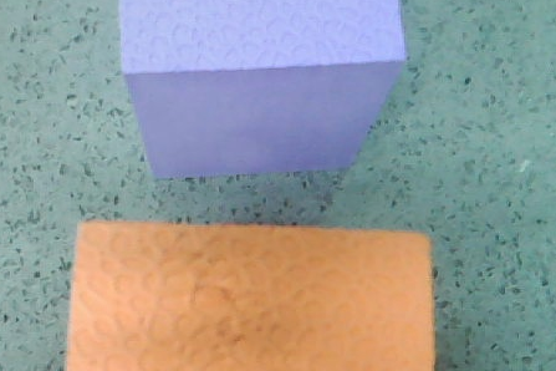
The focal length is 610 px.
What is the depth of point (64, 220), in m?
0.183
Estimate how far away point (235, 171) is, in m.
0.183
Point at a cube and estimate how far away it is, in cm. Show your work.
Location: (250, 82)
Opposite edges: (128, 84), (392, 84)
Size in the image = 392 − 128 = 264 px
Actual size ≈ 5.9 cm
Distance from the camera = focal length × actual size / size in the image = 610 × 5.9 / 264 = 13.6 cm
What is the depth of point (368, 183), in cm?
18.9
